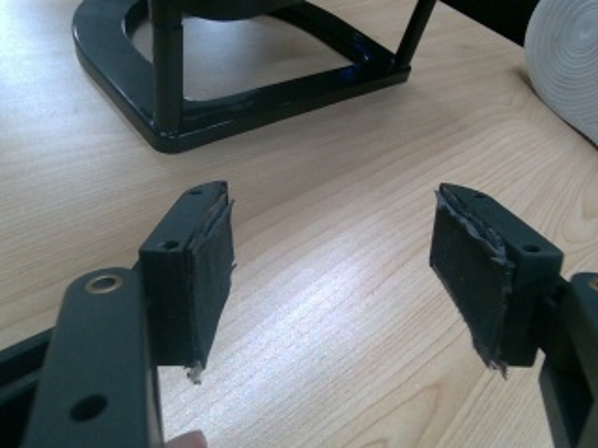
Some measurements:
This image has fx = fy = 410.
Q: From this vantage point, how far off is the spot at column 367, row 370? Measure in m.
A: 0.187 m
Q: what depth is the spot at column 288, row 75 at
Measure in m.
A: 0.352 m
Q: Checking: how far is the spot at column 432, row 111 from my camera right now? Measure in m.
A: 0.369 m
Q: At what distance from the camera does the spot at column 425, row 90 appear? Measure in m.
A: 0.395 m
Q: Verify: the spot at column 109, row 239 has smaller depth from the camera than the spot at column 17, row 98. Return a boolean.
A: true
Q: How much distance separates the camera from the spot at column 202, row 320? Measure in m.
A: 0.085 m
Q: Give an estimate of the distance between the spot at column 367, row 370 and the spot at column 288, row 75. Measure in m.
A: 0.260 m
